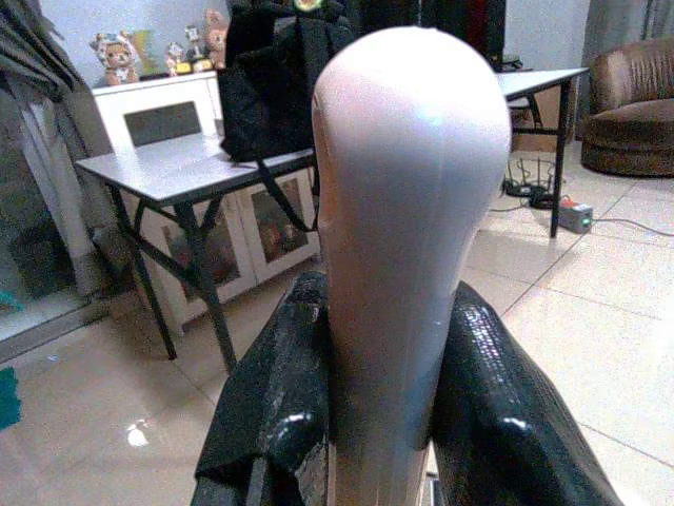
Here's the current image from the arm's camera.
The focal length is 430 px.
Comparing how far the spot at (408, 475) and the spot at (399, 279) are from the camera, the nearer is the spot at (399, 279).
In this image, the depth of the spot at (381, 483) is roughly 8.3 cm.
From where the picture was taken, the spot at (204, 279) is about 78.7 cm away.
